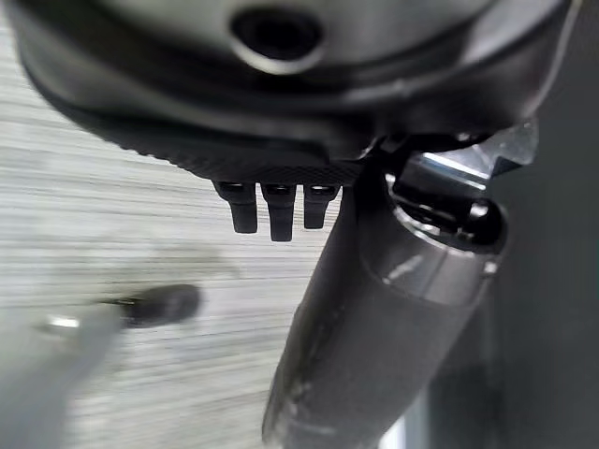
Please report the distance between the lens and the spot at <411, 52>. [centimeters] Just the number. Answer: 4.2
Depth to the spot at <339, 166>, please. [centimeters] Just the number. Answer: 6.8
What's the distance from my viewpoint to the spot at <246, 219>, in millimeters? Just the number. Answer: 178
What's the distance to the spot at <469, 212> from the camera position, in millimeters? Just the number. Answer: 63
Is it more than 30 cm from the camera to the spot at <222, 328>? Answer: yep
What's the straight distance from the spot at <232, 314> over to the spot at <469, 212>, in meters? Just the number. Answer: 0.573
